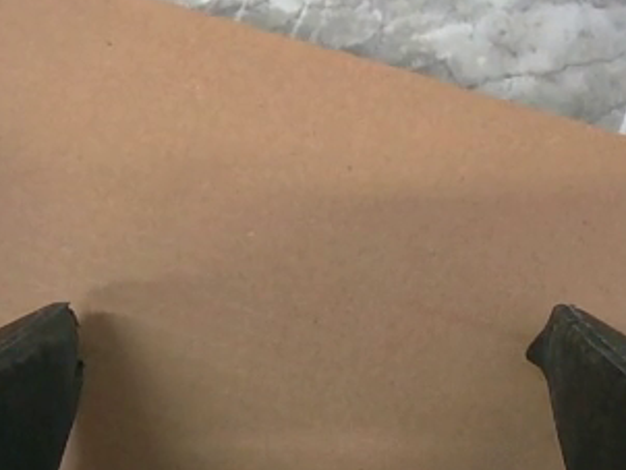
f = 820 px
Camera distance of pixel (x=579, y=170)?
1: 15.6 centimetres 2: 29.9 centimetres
1
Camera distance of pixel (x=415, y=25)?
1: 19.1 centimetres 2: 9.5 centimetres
1
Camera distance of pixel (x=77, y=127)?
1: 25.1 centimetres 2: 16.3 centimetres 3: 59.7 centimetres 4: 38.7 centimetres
2
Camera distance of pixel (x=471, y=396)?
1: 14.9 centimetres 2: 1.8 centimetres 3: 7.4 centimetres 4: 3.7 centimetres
1
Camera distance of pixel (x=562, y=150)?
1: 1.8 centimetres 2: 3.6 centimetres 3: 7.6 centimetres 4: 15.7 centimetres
4
